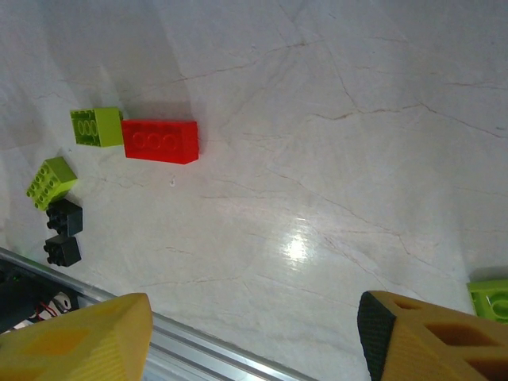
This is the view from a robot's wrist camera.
Which side of the green lego seen at (x=53, y=180) is the red lego seen at (x=157, y=140) not on, left or right?
Answer:
left
Would cropping away the left half of this picture keep the green lego seen at (x=53, y=180) in view?
Answer:
no
If the red lego seen at (x=157, y=140) swapped spots with whatever lies at the centre of the frame, would the centre item head right or left?
Answer:
left
